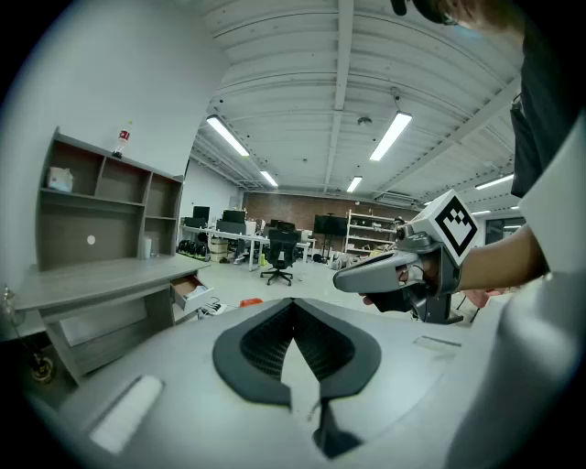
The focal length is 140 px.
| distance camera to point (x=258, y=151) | 10.6 feet |
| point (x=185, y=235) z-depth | 11.4 feet |
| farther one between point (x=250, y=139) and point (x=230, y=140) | Point (x=250, y=139) |
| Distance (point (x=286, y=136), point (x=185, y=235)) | 12.4 feet |
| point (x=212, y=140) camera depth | 8.8 feet |
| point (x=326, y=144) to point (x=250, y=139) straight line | 5.6 feet |
